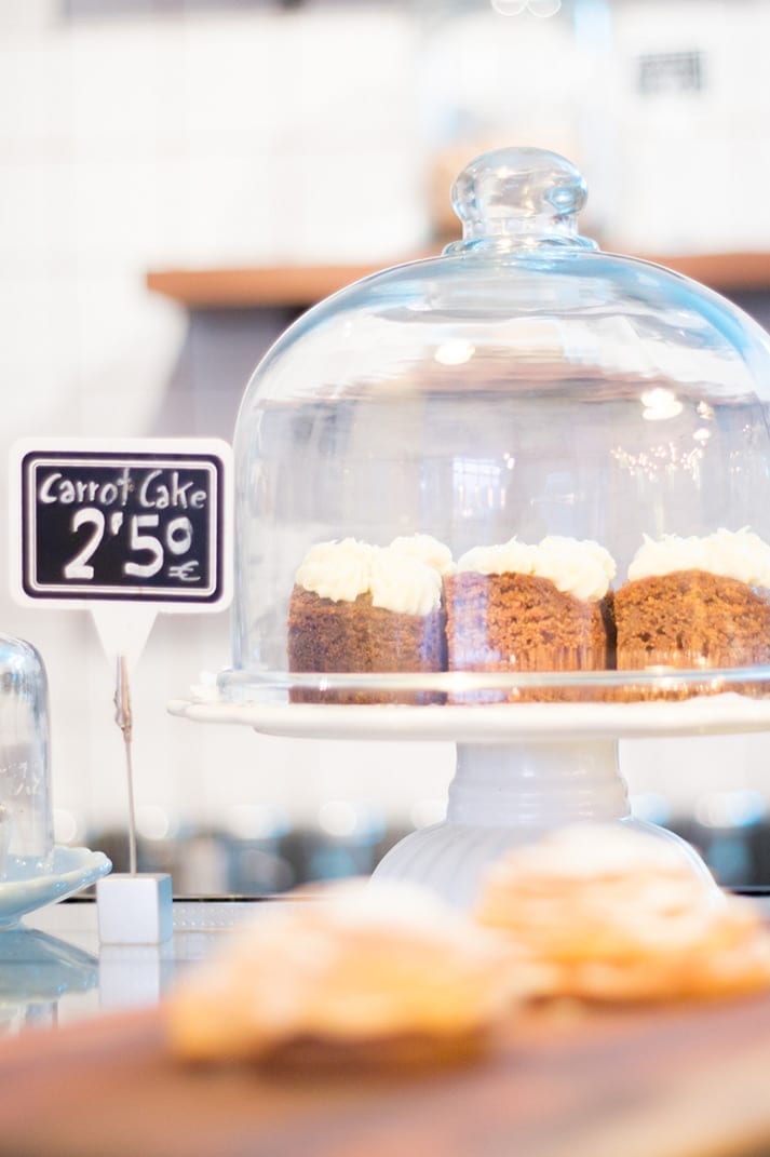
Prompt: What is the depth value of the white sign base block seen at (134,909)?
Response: Around 87.4 cm.

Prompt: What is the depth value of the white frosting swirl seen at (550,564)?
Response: Around 104.0 cm.

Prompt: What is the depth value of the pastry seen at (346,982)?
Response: Around 57.8 cm.

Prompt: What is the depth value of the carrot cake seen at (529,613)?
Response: Around 103.0 cm.

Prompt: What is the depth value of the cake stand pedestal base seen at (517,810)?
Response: Around 89.2 cm.

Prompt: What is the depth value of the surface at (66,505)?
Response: Around 95.9 cm.

